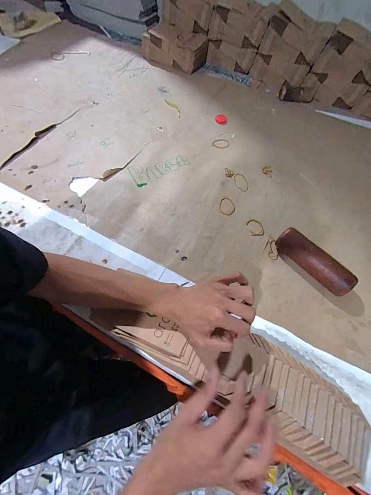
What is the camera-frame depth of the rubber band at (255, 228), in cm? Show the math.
Opposite edges: (247, 226), (263, 226)
Real size across the view ≈ 3.5 cm
Size in the image = 263 − 247 = 16 px
Focal length ≈ 230 px
Depth = focal length × real size ÷ size in the image = 230 × 3.5 ÷ 16 = 50.3 cm
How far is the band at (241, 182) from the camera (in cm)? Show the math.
Opposite edges: (236, 173), (245, 192)
Real size across the view ≈ 4.9 cm
Size in the image = √((245 − 236)² + (192 − 173)²) = 21 px
Depth = focal length × real size ÷ size in the image = 230 × 4.9 ÷ 21 = 53.7 cm
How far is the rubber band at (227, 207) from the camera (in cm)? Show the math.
Opposite edges: (226, 197), (226, 216)
Real size across the view ≈ 4.2 cm
Size in the image = 216 − 197 = 19 px
Depth = focal length × real size ÷ size in the image = 230 × 4.2 ÷ 19 = 50.8 cm
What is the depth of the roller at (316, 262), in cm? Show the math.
Opposite edges: (279, 236), (351, 290)
Real size across the view ≈ 17.0 cm
Size in the image = √((351 − 279)² + (290 − 236)²) = 90 px
Depth = focal length × real size ÷ size in the image = 230 × 17.0 ÷ 90 = 43.4 cm
